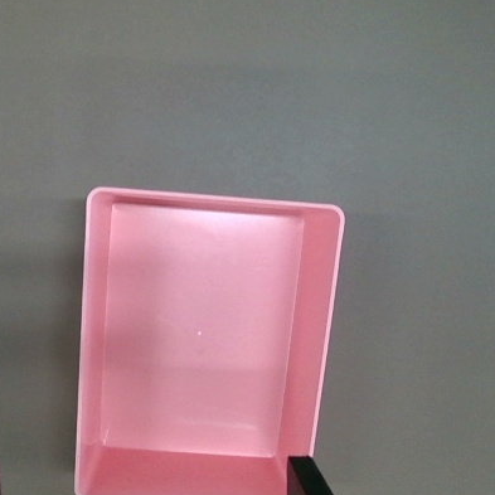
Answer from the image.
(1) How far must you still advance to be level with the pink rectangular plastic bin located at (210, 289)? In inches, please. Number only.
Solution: 15.8
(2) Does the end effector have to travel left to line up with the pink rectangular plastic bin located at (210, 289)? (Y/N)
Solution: N
